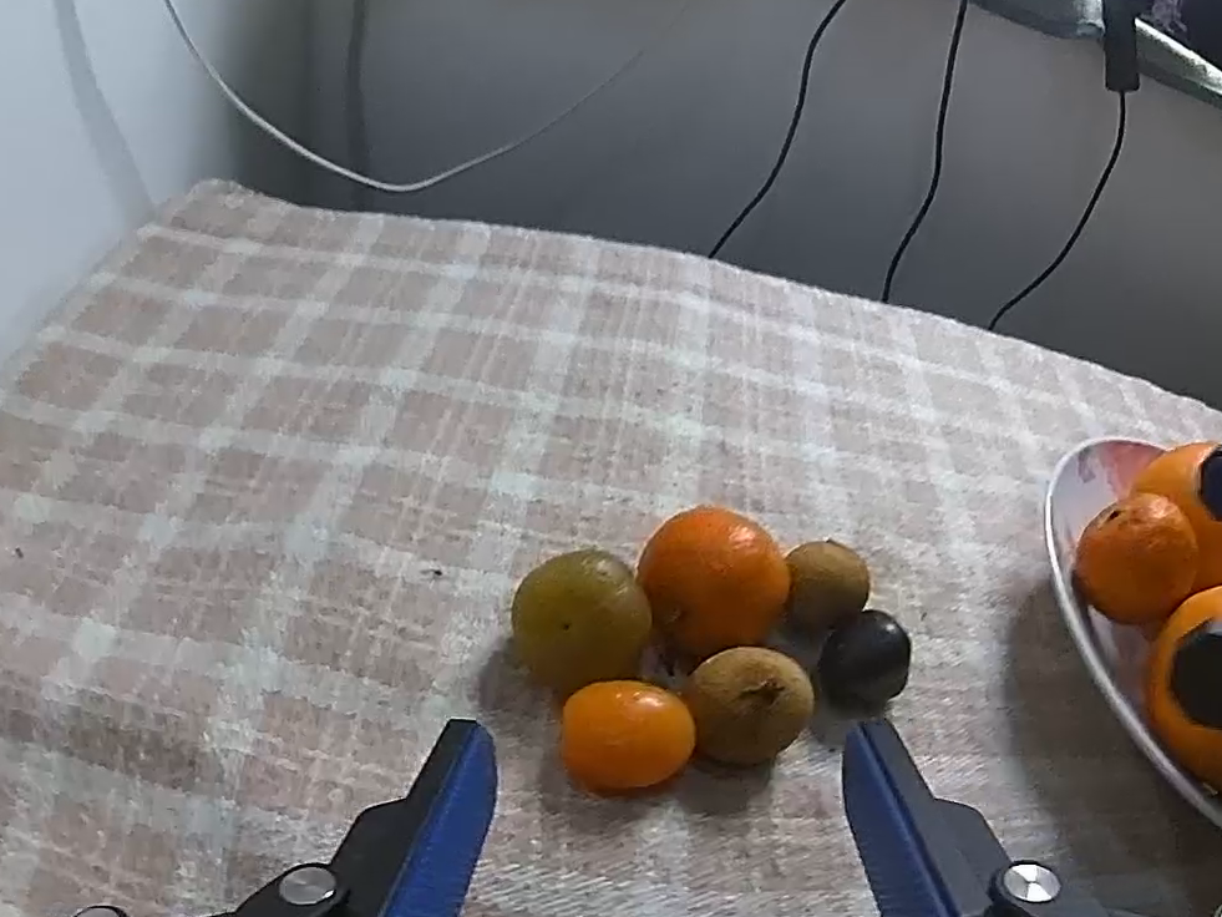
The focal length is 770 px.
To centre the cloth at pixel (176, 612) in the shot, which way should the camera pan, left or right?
Left.
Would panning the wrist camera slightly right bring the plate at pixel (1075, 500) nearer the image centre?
Yes.
